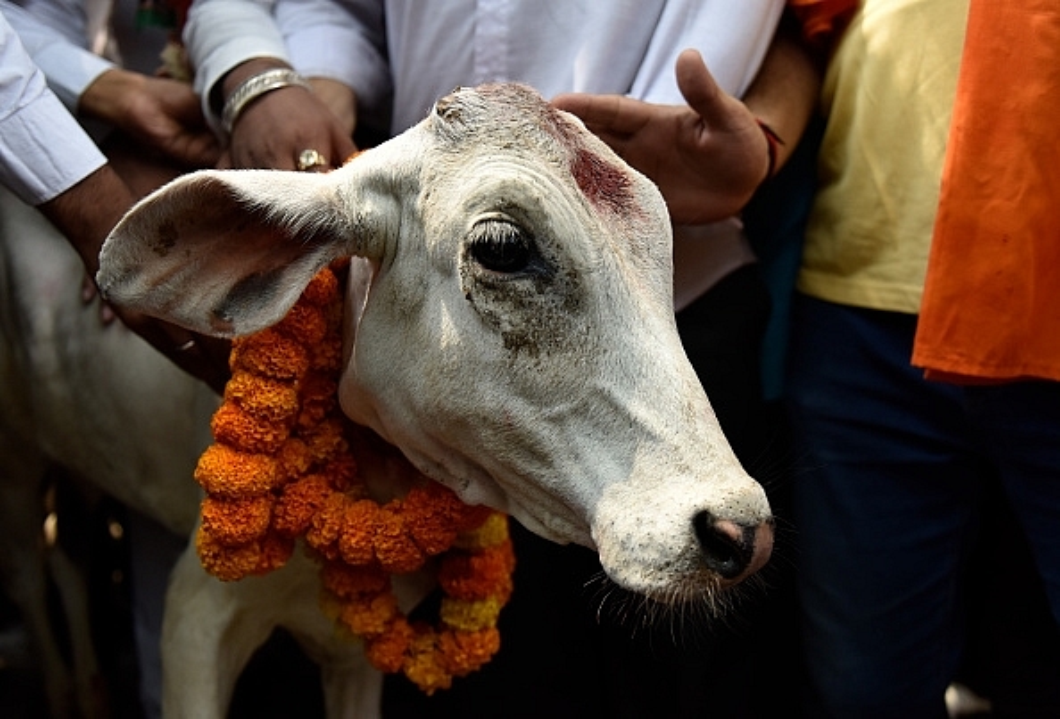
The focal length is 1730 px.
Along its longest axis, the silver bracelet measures 0.07 metres.
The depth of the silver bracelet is 1.35 metres.
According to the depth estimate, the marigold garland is 1.27 metres from the camera.
